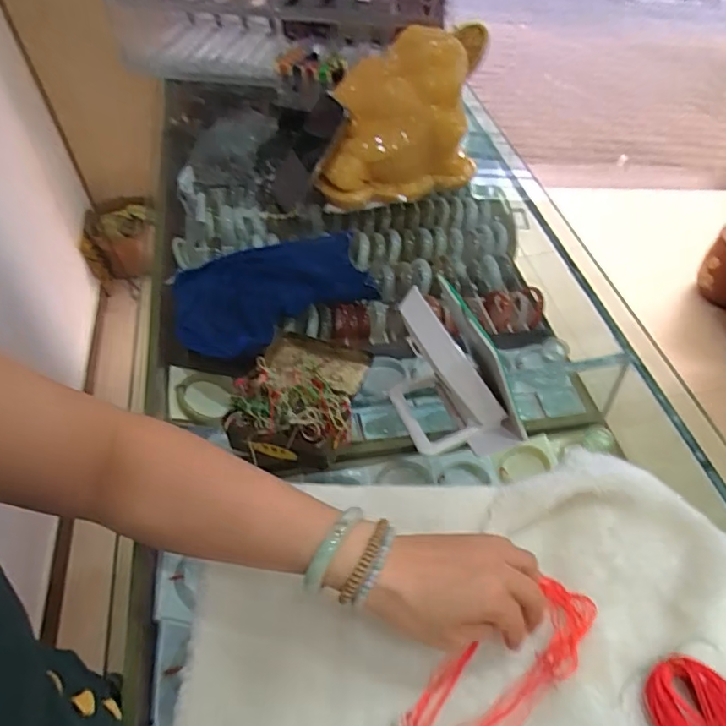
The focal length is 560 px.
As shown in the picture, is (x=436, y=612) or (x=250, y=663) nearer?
(x=436, y=612)

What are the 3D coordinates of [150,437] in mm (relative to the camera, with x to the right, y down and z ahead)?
(-138, 50, 380)

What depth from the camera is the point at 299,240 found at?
81.4 centimetres

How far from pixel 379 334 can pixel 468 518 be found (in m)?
0.37

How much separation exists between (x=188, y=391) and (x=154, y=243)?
1.49 m

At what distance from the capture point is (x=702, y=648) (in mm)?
389

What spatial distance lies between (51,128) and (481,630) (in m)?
2.00

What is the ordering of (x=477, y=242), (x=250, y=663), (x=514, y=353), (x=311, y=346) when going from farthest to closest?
(x=477, y=242) > (x=514, y=353) > (x=311, y=346) > (x=250, y=663)

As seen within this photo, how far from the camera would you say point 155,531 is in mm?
375

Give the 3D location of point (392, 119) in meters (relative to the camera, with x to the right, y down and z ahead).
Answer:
(0.042, -0.321, 0.783)

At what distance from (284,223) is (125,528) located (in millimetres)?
603

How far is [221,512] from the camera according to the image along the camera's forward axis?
0.37 m

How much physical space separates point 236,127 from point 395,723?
3.310 feet

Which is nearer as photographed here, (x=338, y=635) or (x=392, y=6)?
(x=338, y=635)

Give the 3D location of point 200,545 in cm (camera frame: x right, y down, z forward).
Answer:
(-10.7, 12.3, 37.8)

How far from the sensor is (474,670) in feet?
1.33

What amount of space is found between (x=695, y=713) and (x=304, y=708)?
281mm

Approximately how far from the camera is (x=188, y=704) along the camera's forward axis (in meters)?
0.41

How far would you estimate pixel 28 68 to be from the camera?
1.76 metres

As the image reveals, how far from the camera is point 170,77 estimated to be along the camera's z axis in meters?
1.20

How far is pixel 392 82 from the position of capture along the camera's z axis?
0.82 metres

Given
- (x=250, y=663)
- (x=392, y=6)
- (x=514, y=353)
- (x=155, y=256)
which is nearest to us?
(x=250, y=663)
